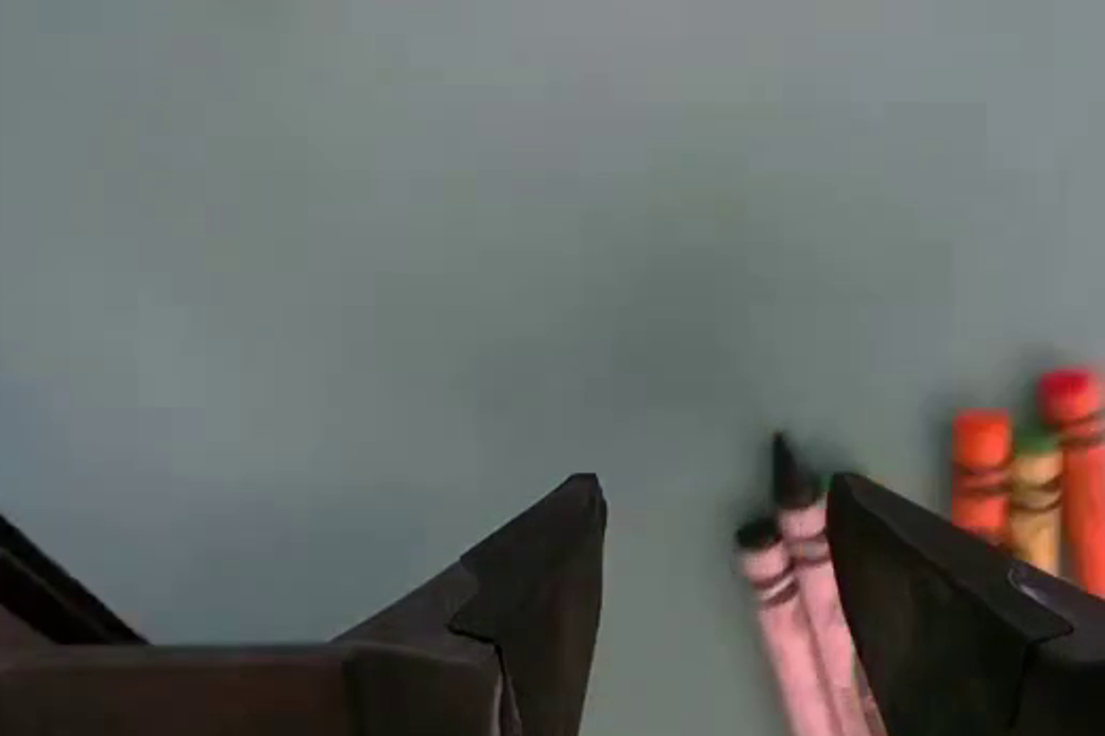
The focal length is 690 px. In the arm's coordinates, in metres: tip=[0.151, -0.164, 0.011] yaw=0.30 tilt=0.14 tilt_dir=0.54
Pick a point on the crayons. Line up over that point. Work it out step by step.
Crayons: at (1029, 505)
Going straight down, the gripper lands at: (690, 448)
Gap right in the picture ≈ 0.065 m
Gap up in the picture ≈ -0.011 m
Picture right, in the arm's axes = (cos(yaw), sin(yaw)) = (cos(0.30), sin(0.30)) = (0.955, 0.296)
Picture up, in the arm's axes = (-sin(yaw), cos(yaw)) = (-0.296, 0.955)
Move = gap right · picture right + gap up · picture up = 0.065 · (0.955, 0.296) + (-0.011) · (-0.296, 0.955) = (0.065, 0.009) m
Target = tip + move = (0.151, -0.164) + (0.065, 0.009) = (0.216, -0.155) m
Distance to move = √(0.065² + 0.009²) = 0.066 m
Lined up already (within 0.02 m)? 0.066 ≥ 0.02, so no
